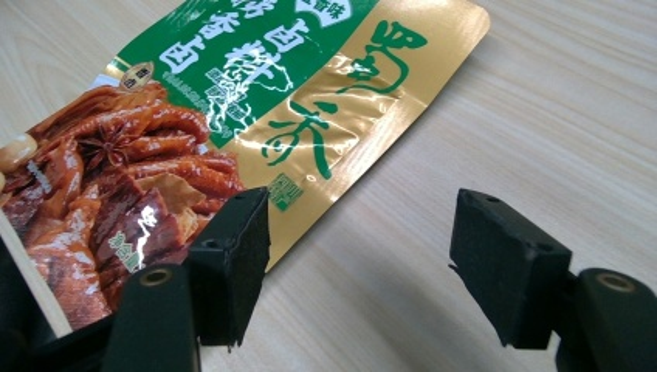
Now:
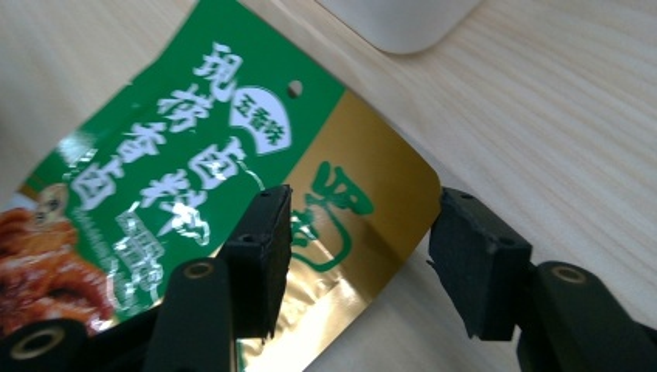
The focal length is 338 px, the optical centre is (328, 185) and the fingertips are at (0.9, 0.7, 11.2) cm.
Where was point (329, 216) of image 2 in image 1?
[387, 55]
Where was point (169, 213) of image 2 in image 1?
[251, 68]
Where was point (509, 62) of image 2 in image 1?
out of view
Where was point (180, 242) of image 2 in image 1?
[261, 89]
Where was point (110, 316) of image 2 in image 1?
[206, 140]
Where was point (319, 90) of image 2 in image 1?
out of view
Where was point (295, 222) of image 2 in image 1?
[359, 65]
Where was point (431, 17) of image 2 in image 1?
out of view
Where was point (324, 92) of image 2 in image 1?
out of view
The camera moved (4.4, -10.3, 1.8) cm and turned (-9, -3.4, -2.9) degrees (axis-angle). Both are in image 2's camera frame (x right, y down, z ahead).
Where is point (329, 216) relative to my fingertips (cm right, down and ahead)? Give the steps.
Same point in image 1: (387, 55)
Lens distortion: small
With the camera's turn undone = (387, 55) rotated by (9, 3.4, 2.9) degrees = (422, -9)
Disparity in y = -9 - 216 = -225 px
Pixels from centre = -9 - 185 = -194 px
Depth = (focal length * move down - pixels from centre * move ahead) / disparity = (338 * (-10.3) - (-194) * 1.8) / (-225) = (-3481.4 - (-349.2)) / (-225) = -3132.2 / (-225) = 13.9 cm
Right of the camera = (x - centre x) * depth / focal length = (329 - 328) * 13.9 / 338 = 0.0 cm
Down from the camera = (y - centre y) * depth / focal length = (216 - 185) * 13.9 / 338 = 1.3 cm
From the fingertips = (right, down, depth) - fingertips = (0.0, 1.3, 13.9) - (0.9, 0.7, 11.2) = (-0.9, 0.6, 2.7) cm
Would closing now pinch that exact spot? no
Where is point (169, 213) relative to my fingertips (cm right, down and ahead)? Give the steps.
Same point in image 1: (251, 68)
Lens distortion: small
With the camera's turn undone = (251, 68) rotated by (9, 3.4, 2.9) degrees = (275, 3)
Disparity in y = 3 - 213 = -210 px
Pixels from centre = 3 - 185 = -182 px
Depth = (focal length * move down - pixels from centre * move ahead) / disparity = (338 * (-10.3) - (-182) * 1.8) / (-210) = (-3481.4 - (-327.6)) / (-210) = -3153.8 / (-210) = 15.0 cm
Right of the camera = (x - centre x) * depth / focal length = (169 - 328) * 15.0 / 338 = -7.1 cm
Down from the camera = (y - centre y) * depth / focal length = (213 - 185) * 15.0 / 338 = 1.2 cm
From the fingertips = (right, down, depth) - fingertips = (-7.1, 1.2, 15.0) - (0.9, 0.7, 11.2) = (-8.0, 0.5, 3.8) cm
Would closing now pinch that exact spot? no
